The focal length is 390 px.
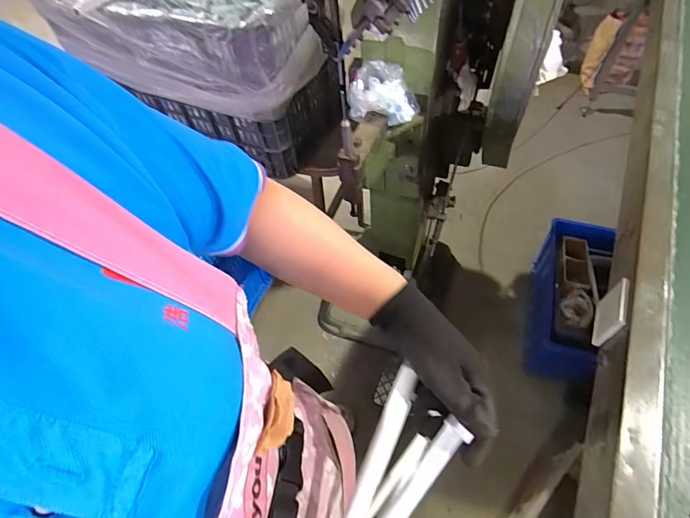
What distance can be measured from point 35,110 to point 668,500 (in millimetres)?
648

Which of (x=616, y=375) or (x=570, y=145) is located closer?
(x=616, y=375)

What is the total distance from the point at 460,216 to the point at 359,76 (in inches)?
47.39

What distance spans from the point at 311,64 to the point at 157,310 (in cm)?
84.6

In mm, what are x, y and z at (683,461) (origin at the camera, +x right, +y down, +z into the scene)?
(406, 242, 435)

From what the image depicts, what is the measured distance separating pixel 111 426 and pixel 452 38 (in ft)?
3.412

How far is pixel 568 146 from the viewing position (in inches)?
85.31

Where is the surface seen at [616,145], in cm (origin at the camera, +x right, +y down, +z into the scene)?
(165.0, -69.0, 222.6)

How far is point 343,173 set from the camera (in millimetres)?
731

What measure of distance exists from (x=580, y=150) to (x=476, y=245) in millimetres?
976

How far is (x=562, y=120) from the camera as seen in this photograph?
217.1 centimetres

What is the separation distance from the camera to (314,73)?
906mm

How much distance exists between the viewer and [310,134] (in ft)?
3.702

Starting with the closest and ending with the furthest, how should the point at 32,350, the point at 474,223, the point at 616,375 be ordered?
the point at 32,350 < the point at 616,375 < the point at 474,223

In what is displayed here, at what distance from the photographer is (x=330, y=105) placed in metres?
1.046

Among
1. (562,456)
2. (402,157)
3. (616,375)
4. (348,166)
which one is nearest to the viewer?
(616,375)

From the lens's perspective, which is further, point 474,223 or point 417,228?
point 474,223

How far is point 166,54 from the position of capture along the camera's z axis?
80.3 cm

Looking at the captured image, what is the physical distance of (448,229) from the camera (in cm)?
191.0

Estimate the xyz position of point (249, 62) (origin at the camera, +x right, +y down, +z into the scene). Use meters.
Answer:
(-0.184, -0.384, 0.771)

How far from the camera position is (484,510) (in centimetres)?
117.7

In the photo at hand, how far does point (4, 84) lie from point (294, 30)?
0.777 m

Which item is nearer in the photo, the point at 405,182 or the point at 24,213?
the point at 24,213
